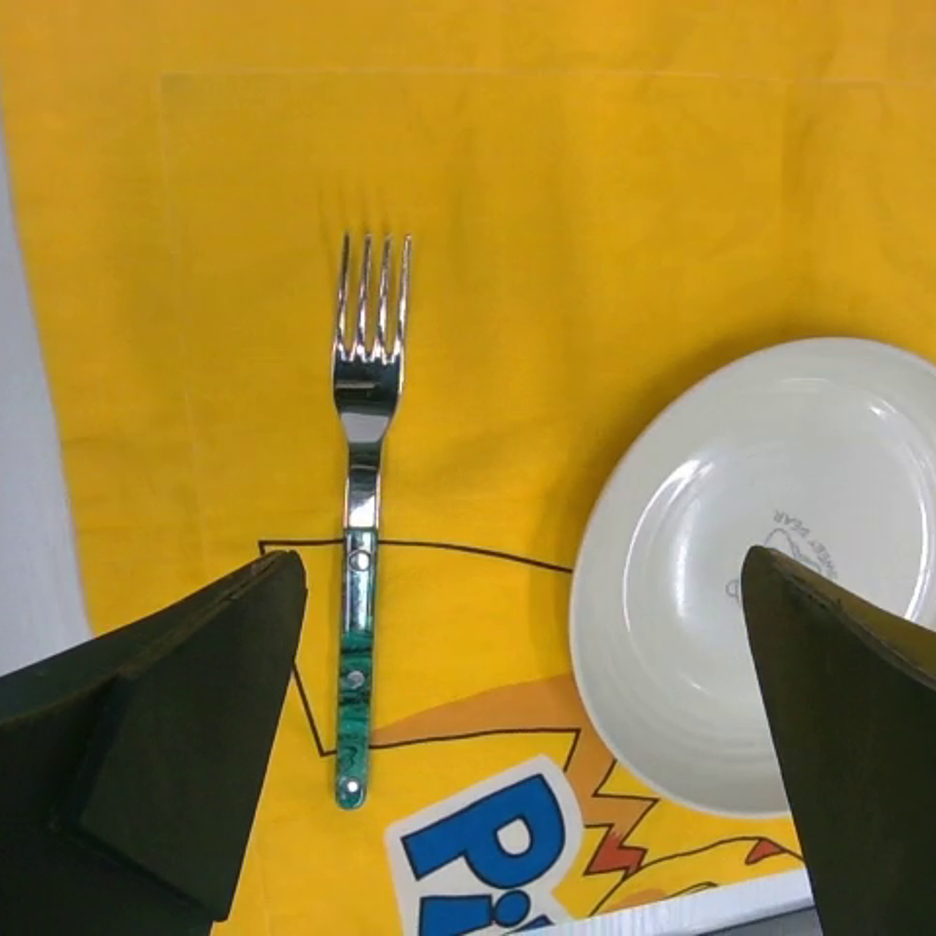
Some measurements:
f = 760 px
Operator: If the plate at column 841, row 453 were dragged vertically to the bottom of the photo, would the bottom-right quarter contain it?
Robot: Yes
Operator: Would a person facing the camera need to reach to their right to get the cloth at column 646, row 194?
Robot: No
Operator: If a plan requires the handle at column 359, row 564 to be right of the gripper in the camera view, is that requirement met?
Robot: No
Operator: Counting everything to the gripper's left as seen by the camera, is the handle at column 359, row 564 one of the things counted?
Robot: Yes
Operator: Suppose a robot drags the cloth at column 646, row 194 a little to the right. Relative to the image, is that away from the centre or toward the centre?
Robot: Away from the centre
